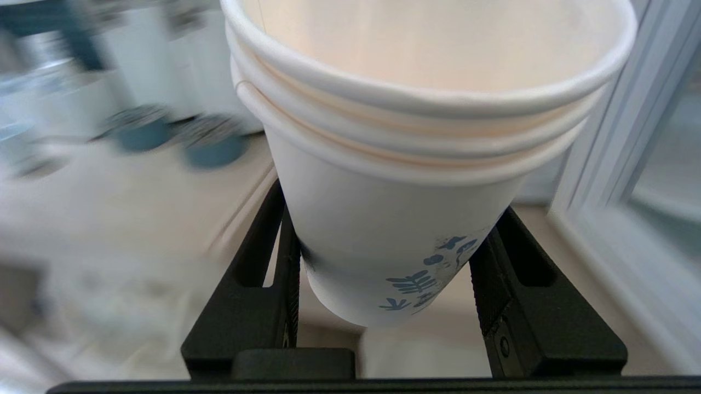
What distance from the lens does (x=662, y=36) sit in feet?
0.910

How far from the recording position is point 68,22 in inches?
29.69

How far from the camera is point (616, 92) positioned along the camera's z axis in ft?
1.042

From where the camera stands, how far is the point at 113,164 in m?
0.681

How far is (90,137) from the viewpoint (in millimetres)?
755

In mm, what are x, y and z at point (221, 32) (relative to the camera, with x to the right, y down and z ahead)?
(-215, -268, 581)

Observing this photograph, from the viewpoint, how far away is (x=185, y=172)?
0.635 metres

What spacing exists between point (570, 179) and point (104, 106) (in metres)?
0.895

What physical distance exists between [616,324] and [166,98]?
0.826 metres

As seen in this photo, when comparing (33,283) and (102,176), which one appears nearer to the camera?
(102,176)

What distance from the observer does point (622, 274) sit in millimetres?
352

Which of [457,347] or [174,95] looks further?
[174,95]

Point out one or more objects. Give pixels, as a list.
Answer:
- cup (394, 219)

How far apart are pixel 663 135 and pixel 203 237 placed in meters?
0.536

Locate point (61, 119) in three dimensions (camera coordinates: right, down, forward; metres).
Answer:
(-0.595, -0.157, 0.724)

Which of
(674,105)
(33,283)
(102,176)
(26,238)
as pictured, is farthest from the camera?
(33,283)

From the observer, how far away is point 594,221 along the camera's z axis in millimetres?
377

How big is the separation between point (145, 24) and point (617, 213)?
799 mm
